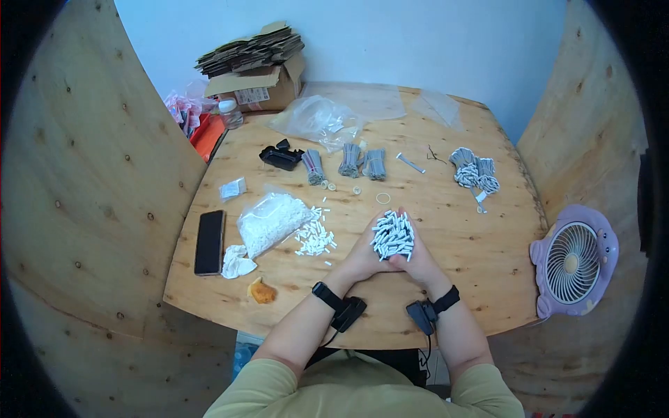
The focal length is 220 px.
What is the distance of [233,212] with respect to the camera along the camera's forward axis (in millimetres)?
511

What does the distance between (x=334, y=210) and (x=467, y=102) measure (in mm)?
843

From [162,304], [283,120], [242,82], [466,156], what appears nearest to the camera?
[162,304]

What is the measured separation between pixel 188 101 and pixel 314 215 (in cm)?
65.4

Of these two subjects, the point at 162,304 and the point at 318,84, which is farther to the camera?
the point at 318,84

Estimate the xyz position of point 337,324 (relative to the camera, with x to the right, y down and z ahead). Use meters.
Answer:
(0.019, 0.211, 0.329)

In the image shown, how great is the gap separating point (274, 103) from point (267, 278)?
0.576 meters

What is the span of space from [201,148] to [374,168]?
1.858ft

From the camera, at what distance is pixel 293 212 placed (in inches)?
17.84

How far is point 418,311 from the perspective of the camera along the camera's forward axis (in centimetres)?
31.4

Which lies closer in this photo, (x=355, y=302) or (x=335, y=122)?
(x=355, y=302)

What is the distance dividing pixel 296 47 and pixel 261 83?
19.0cm

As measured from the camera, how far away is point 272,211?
1.454ft

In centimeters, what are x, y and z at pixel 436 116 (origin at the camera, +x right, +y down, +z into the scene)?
(40.1, -31.9, 66.5)

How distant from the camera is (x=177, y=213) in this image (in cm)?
47.7

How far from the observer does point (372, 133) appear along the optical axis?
0.612 m

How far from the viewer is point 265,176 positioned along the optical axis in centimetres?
55.5

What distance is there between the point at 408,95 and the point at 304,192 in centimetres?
61.3

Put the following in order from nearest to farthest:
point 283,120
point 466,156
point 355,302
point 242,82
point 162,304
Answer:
point 355,302, point 162,304, point 466,156, point 242,82, point 283,120

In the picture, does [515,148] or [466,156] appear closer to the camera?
[466,156]

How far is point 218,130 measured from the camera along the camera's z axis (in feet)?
2.226

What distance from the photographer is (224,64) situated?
52.8 centimetres

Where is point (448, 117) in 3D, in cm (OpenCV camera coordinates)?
(45.6, -32.2, 66.5)
